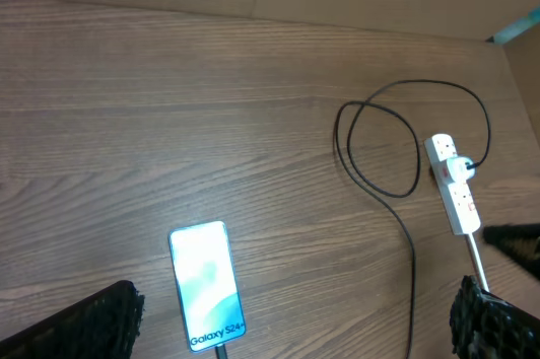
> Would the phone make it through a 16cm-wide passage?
Yes
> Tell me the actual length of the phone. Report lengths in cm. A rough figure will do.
16cm
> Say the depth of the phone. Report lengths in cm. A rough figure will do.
44cm
